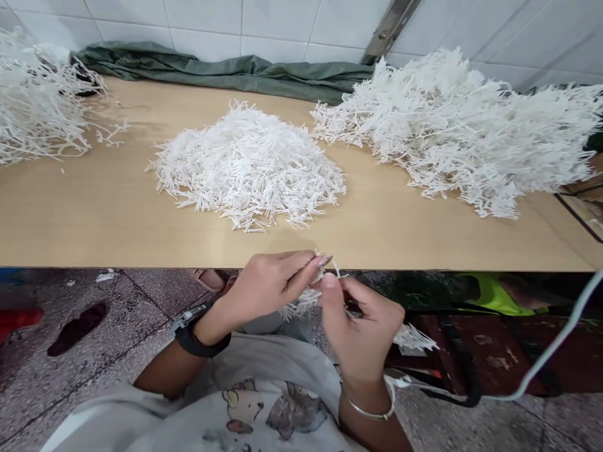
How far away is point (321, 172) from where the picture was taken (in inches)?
13.42

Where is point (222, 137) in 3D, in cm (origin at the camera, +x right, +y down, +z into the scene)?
(-10.9, -16.0, 25.1)

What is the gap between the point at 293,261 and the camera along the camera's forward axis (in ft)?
0.589

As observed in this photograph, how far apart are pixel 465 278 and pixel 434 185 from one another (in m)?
1.362

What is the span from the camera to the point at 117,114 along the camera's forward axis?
313 millimetres

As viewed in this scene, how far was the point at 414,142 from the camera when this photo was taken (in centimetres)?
44.6

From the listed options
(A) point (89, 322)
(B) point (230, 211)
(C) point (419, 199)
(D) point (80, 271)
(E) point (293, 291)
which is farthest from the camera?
(D) point (80, 271)

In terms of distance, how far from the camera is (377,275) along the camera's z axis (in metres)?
1.214

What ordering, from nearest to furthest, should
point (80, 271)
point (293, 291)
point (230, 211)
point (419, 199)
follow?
point (293, 291), point (230, 211), point (419, 199), point (80, 271)

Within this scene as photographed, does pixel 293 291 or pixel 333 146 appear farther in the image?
pixel 333 146

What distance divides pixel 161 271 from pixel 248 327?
0.801 meters

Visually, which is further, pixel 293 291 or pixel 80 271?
pixel 80 271

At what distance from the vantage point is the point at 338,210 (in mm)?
345

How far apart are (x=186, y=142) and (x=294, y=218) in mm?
233

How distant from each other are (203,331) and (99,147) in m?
0.412

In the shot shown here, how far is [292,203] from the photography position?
29.2cm

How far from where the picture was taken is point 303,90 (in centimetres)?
49.6

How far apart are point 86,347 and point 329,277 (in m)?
1.134

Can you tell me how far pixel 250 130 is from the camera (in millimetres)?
265

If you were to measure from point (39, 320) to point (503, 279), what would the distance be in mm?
2222

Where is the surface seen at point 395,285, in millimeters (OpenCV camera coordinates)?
(477, 421, 1200)

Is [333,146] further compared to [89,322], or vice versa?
[89,322]

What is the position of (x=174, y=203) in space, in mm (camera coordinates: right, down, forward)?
(-186, -45, 255)
